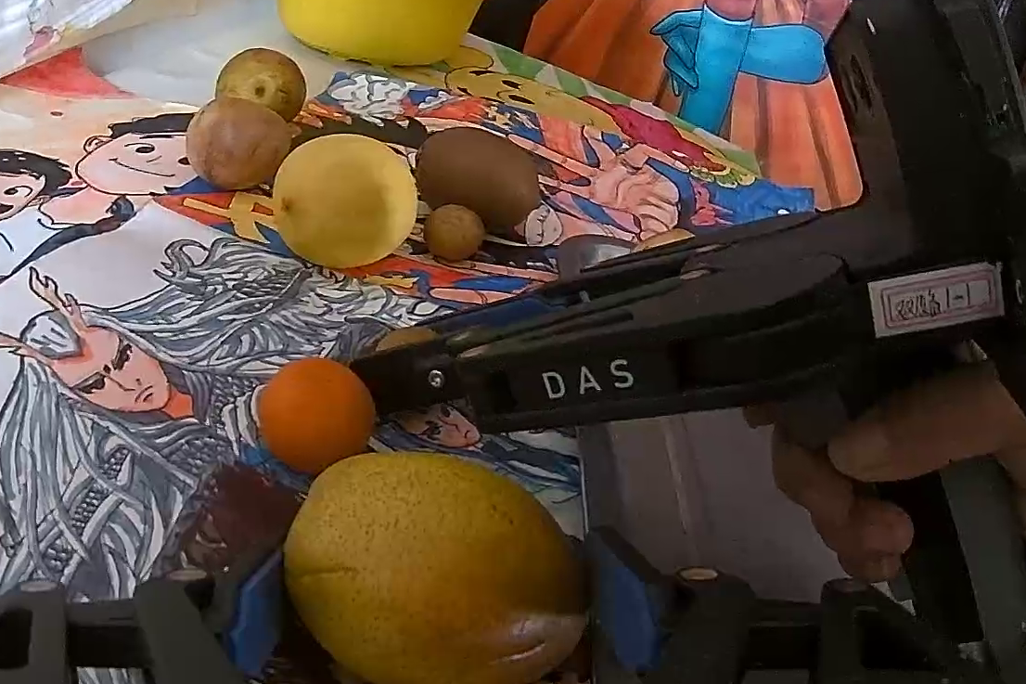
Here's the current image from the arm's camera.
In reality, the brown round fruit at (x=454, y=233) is twenty-seven millimetres wide.
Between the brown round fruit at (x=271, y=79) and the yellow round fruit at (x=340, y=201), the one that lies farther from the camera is the brown round fruit.
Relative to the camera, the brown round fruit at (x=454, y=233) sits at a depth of three hundred millimetres.
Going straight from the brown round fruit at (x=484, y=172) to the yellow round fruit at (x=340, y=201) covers ninety-three millimetres.
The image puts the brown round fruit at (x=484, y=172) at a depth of three hundred eighteen millimetres.
